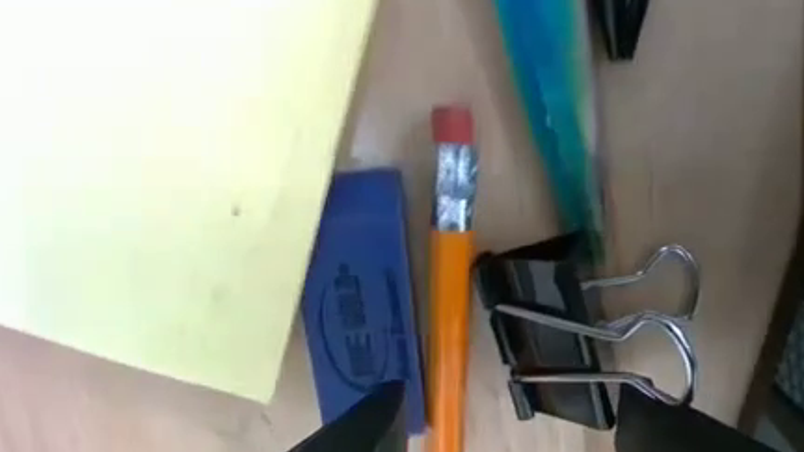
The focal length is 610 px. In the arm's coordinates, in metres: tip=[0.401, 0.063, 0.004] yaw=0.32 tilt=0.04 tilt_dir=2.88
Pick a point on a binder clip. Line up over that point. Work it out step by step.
Binder clip: at (536, 294)
Spot straight below the gripper: (525, 390)
Gap right in the picture ≈ 0.002 m
Gap up in the picture ≈ 0.021 m
Picture right, in the arm's axes = (cos(yaw), sin(yaw)) = (cos(0.32), sin(0.32)) = (0.949, 0.315)
Picture up, in the arm's axes = (-sin(yaw), cos(yaw)) = (-0.315, 0.949)
Move = gap right × picture right + gap up × picture up = 0.002 × (0.949, 0.315) + 0.021 × (-0.315, 0.949) = (-0.005, 0.021) m
Goal = tip + move = (0.401, 0.063) + (-0.005, 0.021) = (0.396, 0.084) m
Length of the move = √((-0.005)² + 0.021²) = 0.022 m
Lined up before the move (within 0.02 m)? 0.022 ≥ 0.02, so no
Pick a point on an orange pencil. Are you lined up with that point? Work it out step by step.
Orange pencil: at (451, 118)
Spot straight below the gripper: (525, 390)
Gap right in the picture ≈ -0.014 m
Gap up in the picture ≈ 0.051 m
Picture right, in the arm's axes = (cos(yaw), sin(yaw)) = (cos(0.32), sin(0.32)) = (0.949, 0.315)
Picture up, in the arm's axes = (-sin(yaw), cos(yaw)) = (-0.315, 0.949)
Move = gap right × picture right + gap up × picture up = -0.014 × (0.949, 0.315) + 0.051 × (-0.315, 0.949) = (-0.029, 0.044) m
Goal = tip + move = (0.401, 0.063) + (-0.029, 0.044) = (0.372, 0.107) m
Length of the move = √((-0.029)² + 0.044²) = 0.053 m
Lined up (within 0.02 m)? 0.053 ≥ 0.02, so no
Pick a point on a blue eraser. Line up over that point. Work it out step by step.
Blue eraser: at (360, 305)
Spot straight below the gripper: (525, 390)
Gap right in the picture ≈ -0.031 m
Gap up in the picture ≈ 0.019 m
Picture right, in the arm's axes = (cos(yaw), sin(yaw)) = (cos(0.32), sin(0.32)) = (0.949, 0.315)
Picture up, in the arm's axes = (-sin(yaw), cos(yaw)) = (-0.315, 0.949)
Move = gap right × picture right + gap up × picture up = -0.031 × (0.949, 0.315) + 0.019 × (-0.315, 0.949) = (-0.035, 0.008) m
Goal = tip + move = (0.401, 0.063) + (-0.035, 0.008) = (0.366, 0.071) m
Length of the move = √((-0.035)² + 0.008²) = 0.036 m
Lined up before the move (within 0.02 m)? 0.036 ≥ 0.02, so no
